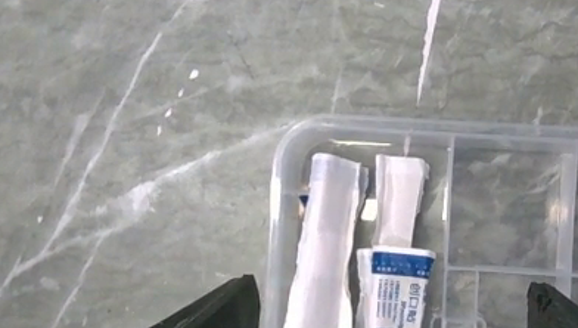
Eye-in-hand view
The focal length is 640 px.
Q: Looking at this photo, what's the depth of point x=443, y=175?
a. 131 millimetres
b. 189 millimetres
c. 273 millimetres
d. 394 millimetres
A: c.
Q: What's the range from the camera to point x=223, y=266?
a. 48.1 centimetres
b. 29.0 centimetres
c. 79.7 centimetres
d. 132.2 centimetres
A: b.
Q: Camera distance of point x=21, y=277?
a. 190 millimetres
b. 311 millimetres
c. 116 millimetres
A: b.
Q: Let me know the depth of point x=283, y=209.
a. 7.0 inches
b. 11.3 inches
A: b.
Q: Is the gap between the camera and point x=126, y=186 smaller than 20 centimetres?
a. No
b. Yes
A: a.
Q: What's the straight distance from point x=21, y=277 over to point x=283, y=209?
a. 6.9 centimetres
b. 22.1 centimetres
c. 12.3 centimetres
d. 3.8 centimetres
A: c.
